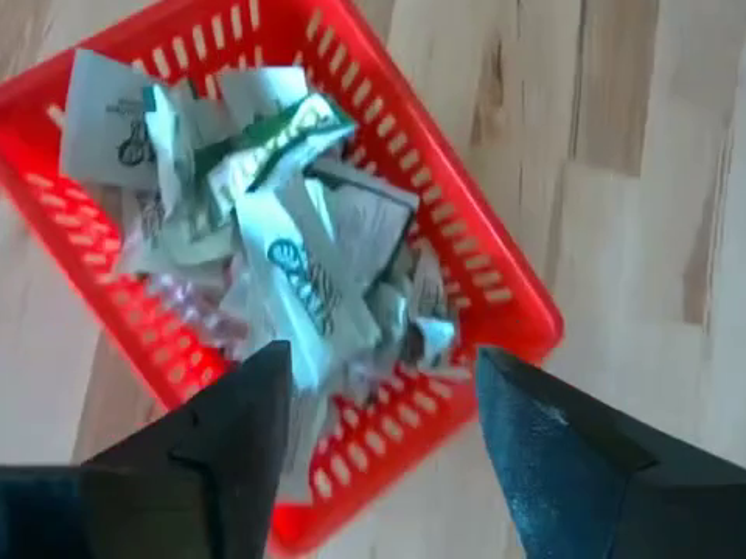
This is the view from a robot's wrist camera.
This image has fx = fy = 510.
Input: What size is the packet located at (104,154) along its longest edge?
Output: 3.7 centimeters
